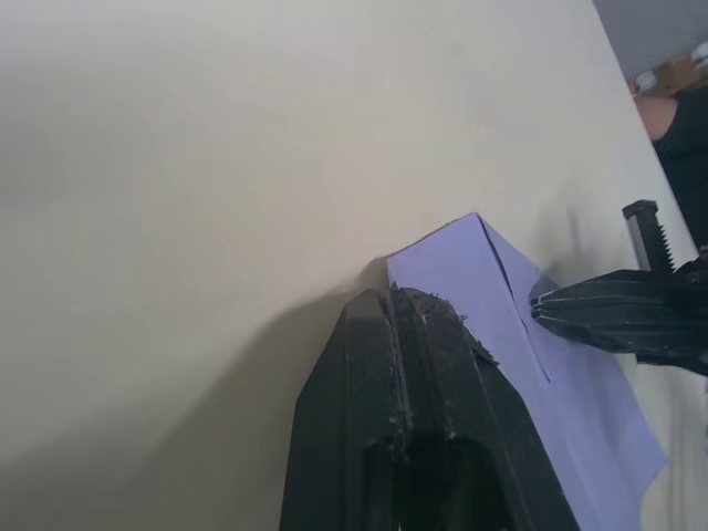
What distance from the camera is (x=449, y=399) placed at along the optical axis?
5.9cm

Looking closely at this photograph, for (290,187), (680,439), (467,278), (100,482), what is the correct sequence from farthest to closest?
1. (680,439)
2. (467,278)
3. (290,187)
4. (100,482)

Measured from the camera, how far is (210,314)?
7.8 centimetres

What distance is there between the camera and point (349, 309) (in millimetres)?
80

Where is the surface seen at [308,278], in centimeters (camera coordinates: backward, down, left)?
(-9.3, 0.3, 1.0)

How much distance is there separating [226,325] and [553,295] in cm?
12.9

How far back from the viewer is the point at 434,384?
61mm

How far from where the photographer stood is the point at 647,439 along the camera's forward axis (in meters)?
0.21

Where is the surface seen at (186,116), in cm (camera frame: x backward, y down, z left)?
(-8.4, -2.9, 3.3)

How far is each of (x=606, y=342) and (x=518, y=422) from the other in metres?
0.13

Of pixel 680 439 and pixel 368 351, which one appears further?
pixel 680 439

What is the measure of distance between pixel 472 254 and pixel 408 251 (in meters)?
0.03

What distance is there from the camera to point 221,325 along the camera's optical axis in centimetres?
7.9

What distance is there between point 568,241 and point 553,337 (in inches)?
2.54

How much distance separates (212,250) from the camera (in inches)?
3.18

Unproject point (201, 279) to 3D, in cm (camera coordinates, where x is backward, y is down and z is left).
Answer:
(-7.8, 0.3, 2.7)

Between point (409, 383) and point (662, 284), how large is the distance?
157mm

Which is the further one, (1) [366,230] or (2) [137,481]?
(1) [366,230]

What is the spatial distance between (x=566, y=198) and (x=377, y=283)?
6.54 inches

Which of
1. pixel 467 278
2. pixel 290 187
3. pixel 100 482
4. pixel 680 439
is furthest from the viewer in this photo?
pixel 680 439

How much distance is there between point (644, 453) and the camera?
20.1 cm

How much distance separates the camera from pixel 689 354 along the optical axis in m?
0.17

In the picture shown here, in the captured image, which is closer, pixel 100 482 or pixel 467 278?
pixel 100 482
